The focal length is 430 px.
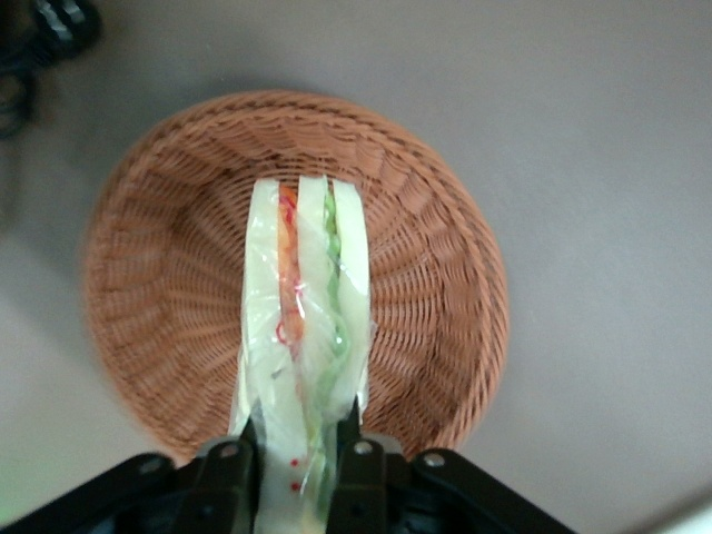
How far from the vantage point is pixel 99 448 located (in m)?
0.406

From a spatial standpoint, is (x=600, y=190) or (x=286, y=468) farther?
(x=600, y=190)

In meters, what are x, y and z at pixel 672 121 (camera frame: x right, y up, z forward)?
(0.204, 0.098, 0.279)

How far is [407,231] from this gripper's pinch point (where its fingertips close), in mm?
170

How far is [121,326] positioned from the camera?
1.052ft

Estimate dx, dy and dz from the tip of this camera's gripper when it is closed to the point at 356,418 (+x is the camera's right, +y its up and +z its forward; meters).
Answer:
(0.011, 0.006, -0.027)

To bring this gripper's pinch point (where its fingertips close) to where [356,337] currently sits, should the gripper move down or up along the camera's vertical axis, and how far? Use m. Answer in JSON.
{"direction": "up", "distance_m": 0.032}

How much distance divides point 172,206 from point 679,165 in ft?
1.149

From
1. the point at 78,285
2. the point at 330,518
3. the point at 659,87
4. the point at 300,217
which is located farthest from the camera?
the point at 78,285

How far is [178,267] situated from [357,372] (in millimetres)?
244

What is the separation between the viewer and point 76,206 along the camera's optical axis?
344mm

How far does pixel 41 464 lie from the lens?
419 millimetres

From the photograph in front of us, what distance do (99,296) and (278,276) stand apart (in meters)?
0.230

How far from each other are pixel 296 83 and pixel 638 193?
0.808ft

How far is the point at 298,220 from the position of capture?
0.146 metres

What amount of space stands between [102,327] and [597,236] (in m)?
0.361

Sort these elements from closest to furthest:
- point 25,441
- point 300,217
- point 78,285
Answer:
point 300,217
point 78,285
point 25,441

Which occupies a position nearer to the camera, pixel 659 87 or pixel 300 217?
pixel 300 217

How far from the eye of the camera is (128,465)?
0.106 meters

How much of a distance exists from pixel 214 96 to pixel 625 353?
35.8 cm

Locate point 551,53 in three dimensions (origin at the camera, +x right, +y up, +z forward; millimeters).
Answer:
(124, 141, 277)

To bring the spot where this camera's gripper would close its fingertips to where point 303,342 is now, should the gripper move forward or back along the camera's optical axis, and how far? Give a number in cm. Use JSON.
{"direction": "back", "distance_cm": 2.7}

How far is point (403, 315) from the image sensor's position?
1.047 feet

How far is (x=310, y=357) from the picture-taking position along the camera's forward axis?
0.444ft

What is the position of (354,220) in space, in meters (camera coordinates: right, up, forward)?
(-0.002, 0.018, 0.151)

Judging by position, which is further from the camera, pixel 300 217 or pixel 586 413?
pixel 586 413

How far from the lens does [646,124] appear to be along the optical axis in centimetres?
28.1
